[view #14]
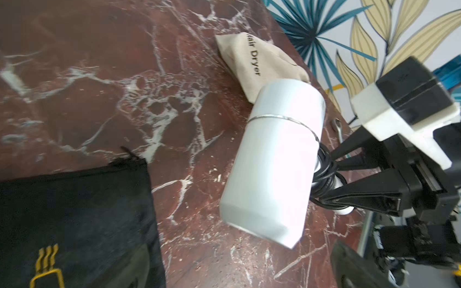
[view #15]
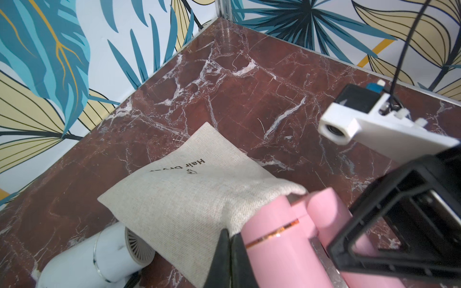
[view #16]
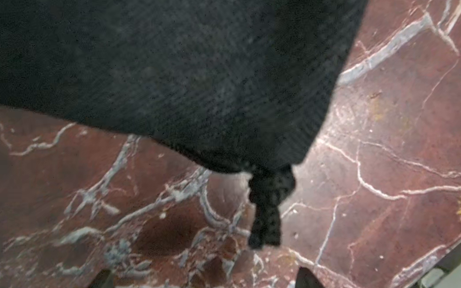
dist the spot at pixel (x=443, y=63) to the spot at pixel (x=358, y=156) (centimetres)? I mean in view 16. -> 6 centimeters
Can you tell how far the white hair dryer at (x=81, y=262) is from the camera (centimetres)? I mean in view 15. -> 19 centimeters
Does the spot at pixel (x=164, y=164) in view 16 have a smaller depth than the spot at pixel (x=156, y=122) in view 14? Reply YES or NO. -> YES
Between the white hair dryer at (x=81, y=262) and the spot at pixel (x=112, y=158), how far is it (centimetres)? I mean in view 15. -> 18 centimeters
